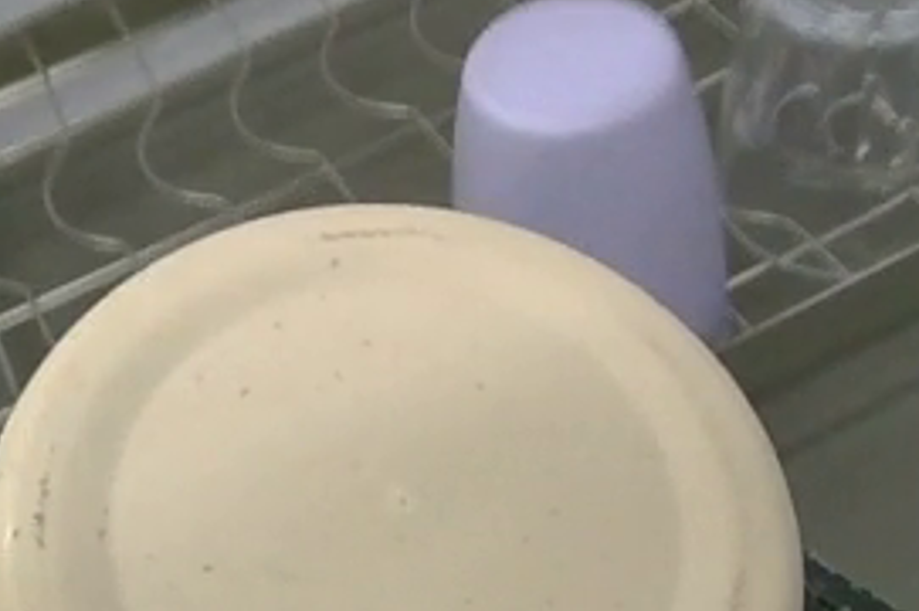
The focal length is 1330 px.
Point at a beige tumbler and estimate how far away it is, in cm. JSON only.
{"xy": [388, 541], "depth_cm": 9.9}
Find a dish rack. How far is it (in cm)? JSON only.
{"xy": [289, 49], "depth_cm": 59.4}
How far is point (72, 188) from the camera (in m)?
0.566
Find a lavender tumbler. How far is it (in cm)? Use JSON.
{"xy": [584, 144], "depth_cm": 30.3}
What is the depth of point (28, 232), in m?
0.553
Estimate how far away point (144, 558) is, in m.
0.097
